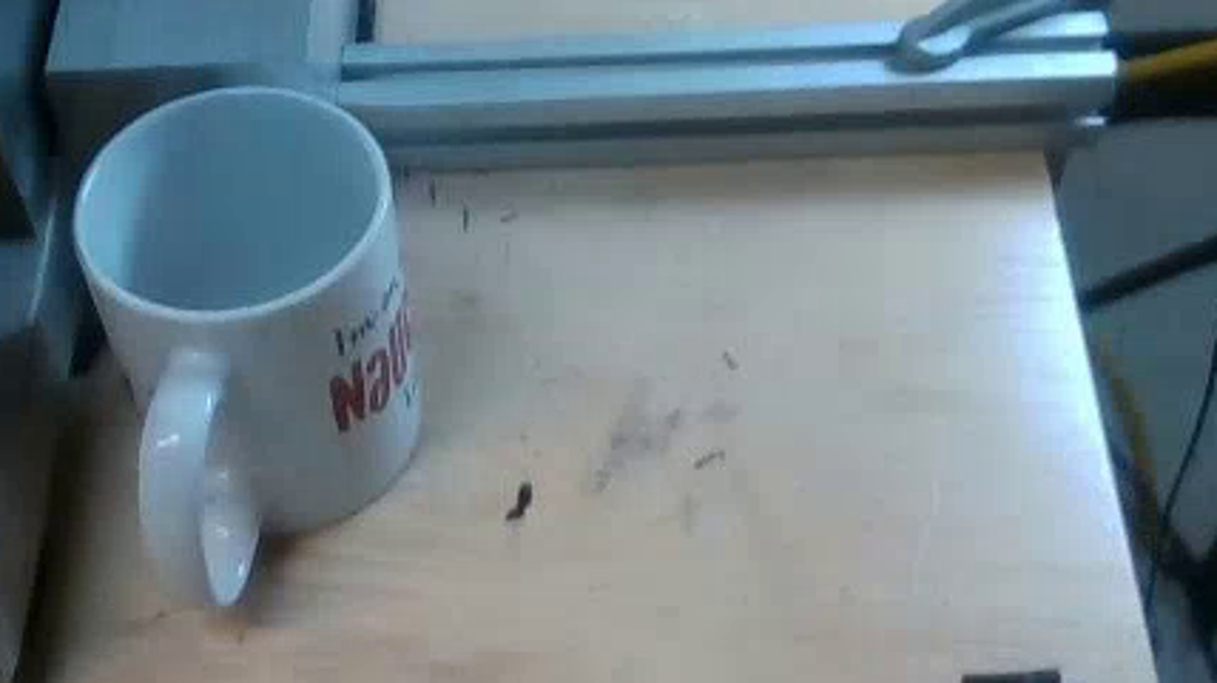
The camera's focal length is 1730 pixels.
Length of the white mug located at (254, 325) (longest side)? Tell me briefly.
Roughly 12.4 cm at its longest.
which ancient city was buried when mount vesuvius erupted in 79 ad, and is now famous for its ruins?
Pompeii was buried by the eruption of Mount Vesuvius in 79 AD.
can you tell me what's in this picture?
It shows an empty white mug with printed lettering on a light wooden surface, with a silvery metal bar behind it and some cables off to the right.
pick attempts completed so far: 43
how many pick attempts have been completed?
43 pick attempts have been completed so far.
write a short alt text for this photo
A white mug with dark and red lettering stands on a marked wooden surface beside a metal rail.
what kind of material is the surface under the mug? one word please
wood
From this photo, how wide is the white mug located at (254, 325)? Tell me briefly.
7.5 cm, roughly.
